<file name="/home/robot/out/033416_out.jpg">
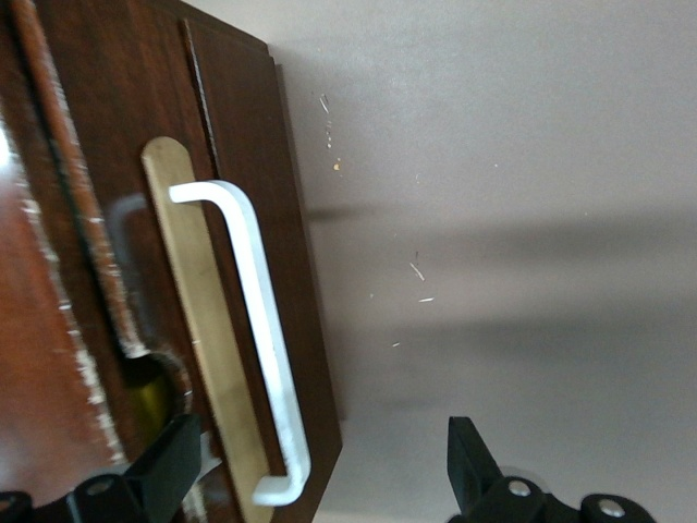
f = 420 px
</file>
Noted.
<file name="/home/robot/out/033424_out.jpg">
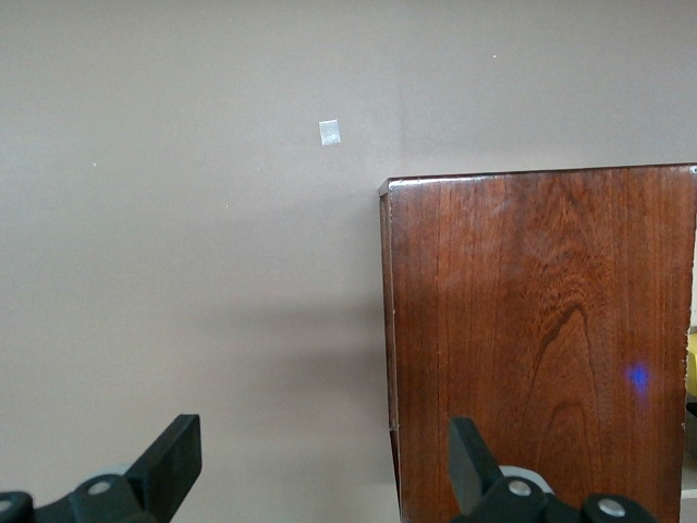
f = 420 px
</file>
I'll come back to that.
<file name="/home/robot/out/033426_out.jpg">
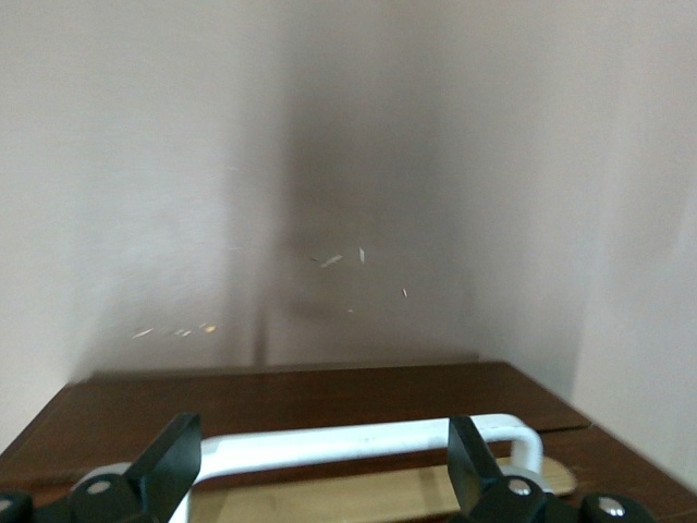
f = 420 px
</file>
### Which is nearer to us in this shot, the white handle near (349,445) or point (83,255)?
white handle near (349,445)

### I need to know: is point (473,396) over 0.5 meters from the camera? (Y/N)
N

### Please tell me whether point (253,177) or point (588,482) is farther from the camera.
point (253,177)

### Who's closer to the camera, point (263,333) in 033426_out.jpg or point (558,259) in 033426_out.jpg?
point (263,333) in 033426_out.jpg

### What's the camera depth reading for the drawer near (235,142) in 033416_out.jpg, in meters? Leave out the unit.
0.239

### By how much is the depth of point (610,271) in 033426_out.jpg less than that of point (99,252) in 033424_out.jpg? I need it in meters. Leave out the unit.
0.186

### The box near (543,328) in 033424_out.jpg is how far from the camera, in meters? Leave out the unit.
0.361

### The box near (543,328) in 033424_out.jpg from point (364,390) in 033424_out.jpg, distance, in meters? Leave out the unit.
0.298

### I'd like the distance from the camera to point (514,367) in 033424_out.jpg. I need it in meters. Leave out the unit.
0.366

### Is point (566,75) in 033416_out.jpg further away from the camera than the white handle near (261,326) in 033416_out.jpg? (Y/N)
Y

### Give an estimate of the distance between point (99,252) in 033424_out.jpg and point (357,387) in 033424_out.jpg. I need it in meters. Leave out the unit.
0.399

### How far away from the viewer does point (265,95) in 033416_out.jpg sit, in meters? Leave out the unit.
0.283

